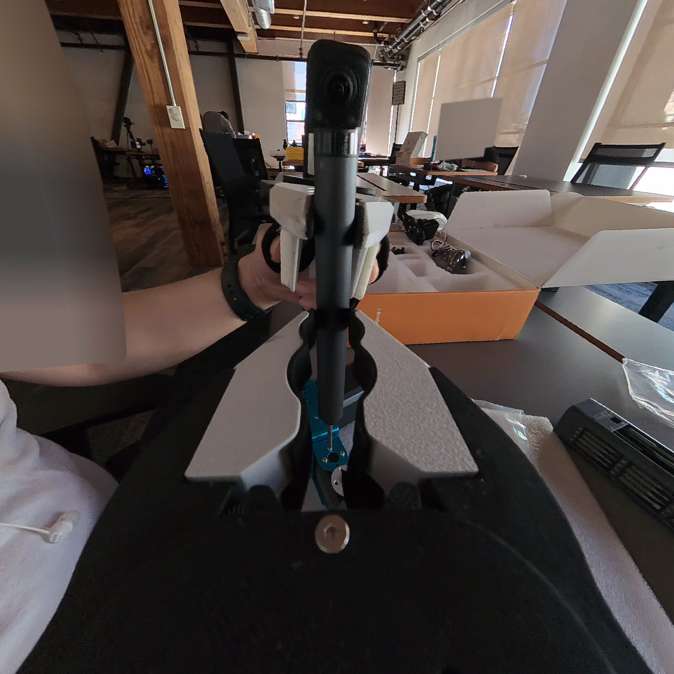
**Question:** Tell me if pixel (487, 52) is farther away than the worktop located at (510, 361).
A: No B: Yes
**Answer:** B: Yes

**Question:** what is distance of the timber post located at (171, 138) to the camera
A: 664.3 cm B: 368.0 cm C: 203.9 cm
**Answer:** C: 203.9 cm

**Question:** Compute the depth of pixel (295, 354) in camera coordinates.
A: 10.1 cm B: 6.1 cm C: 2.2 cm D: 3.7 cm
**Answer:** A: 10.1 cm

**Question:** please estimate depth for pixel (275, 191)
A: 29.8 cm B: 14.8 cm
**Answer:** B: 14.8 cm

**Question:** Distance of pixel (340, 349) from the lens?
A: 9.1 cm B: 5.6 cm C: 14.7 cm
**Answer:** C: 14.7 cm

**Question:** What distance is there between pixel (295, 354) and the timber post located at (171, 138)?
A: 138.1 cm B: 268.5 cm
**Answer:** B: 268.5 cm

